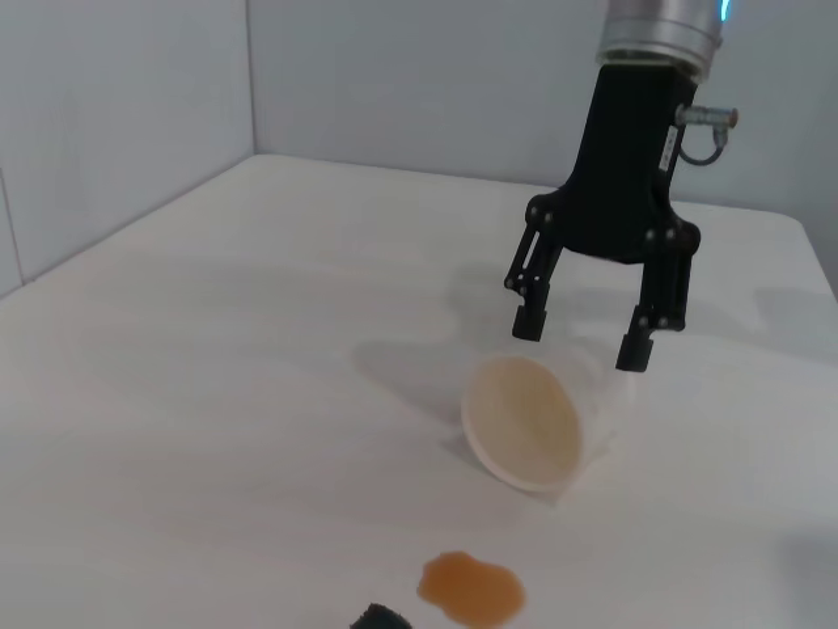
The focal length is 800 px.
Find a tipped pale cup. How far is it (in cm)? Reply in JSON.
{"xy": [527, 422], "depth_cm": 43.4}
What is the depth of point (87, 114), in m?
0.629
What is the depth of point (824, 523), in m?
0.403
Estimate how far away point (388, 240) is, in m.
0.707
